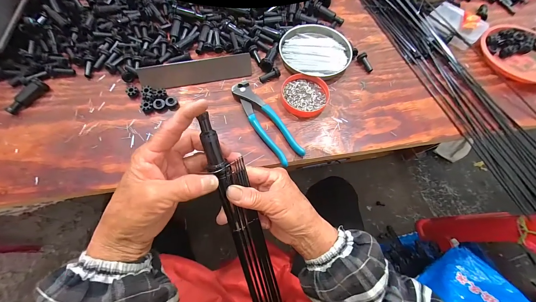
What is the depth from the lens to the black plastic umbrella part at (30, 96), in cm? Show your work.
Edges: (6, 110), (44, 82)
Actual size across the view ≈ 7.5 cm
Size in pixels = √((44 - 6)² + (110 - 82)²) = 47 px
Focal length ≈ 220 px
Depth = focal length × actual size / size in pixels = 220 × 7.5 / 47 = 35.1 cm
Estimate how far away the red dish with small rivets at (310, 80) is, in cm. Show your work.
Edges: (280, 96), (329, 96)
Actual size across the view ≈ 8.3 cm
Size in pixels = 329 - 280 = 49 px
Depth = focal length × actual size / size in pixels = 220 × 8.3 / 49 = 37.3 cm
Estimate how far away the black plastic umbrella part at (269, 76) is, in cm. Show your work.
Edges: (261, 82), (279, 70)
Actual size across the view ≈ 3.9 cm
Size in pixels = √((279 - 261)² + (82 - 70)²) = 22 px
Depth = focal length × actual size / size in pixels = 220 × 3.9 / 22 = 39.0 cm
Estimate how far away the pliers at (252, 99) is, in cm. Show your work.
Edges: (243, 81), (301, 157)
Actual size across the view ≈ 15.3 cm
Size in pixels = √((301 - 243)² + (157 - 81)²) = 96 px
Depth = focal length × actual size / size in pixels = 220 × 15.3 / 96 = 35.1 cm
